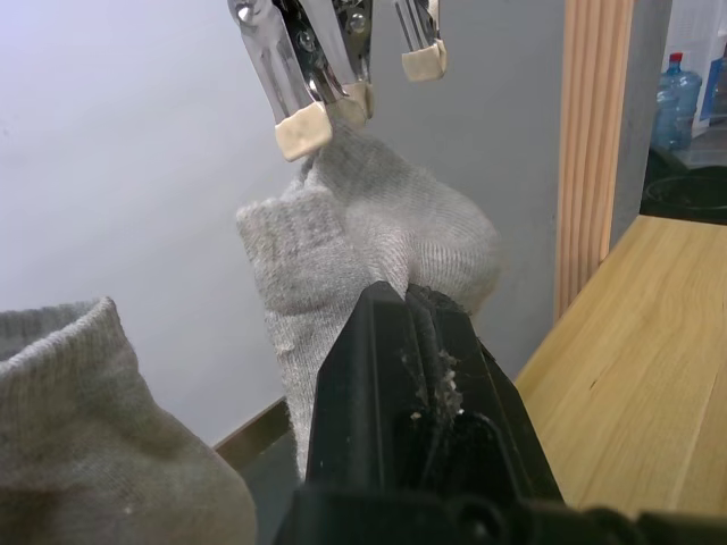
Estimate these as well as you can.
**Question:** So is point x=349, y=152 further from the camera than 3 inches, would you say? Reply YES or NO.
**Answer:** YES

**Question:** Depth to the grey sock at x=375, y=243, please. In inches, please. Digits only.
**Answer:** 4.4

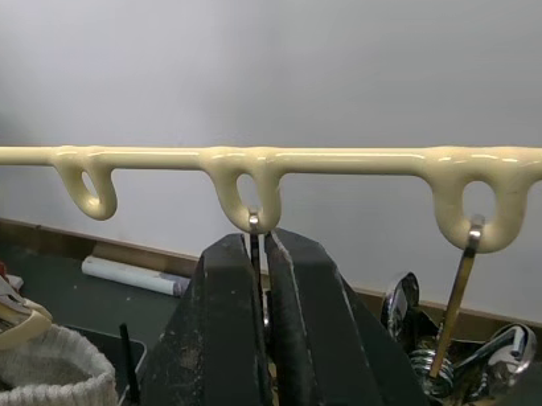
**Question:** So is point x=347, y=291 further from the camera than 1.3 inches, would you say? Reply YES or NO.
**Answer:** YES

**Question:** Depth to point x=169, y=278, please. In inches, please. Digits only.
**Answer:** 46.2

